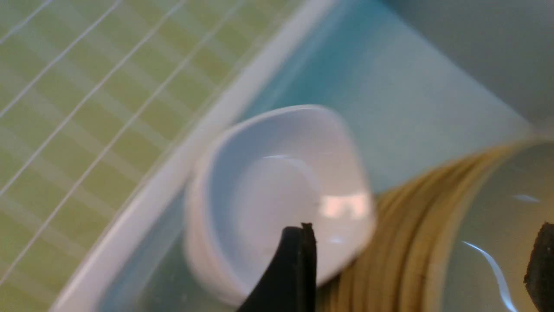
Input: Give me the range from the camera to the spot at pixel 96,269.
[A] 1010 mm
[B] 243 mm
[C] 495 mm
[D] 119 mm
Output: [B] 243 mm
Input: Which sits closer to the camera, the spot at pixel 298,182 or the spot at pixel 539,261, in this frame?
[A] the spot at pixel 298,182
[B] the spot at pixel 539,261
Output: [B] the spot at pixel 539,261
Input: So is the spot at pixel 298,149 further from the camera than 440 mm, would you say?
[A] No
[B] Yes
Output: [A] No
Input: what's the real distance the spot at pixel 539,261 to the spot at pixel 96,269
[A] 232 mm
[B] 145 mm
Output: [A] 232 mm
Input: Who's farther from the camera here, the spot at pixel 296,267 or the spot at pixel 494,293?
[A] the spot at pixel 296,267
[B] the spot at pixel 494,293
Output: [B] the spot at pixel 494,293
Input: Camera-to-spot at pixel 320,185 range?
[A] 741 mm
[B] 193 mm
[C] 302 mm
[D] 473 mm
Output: [C] 302 mm
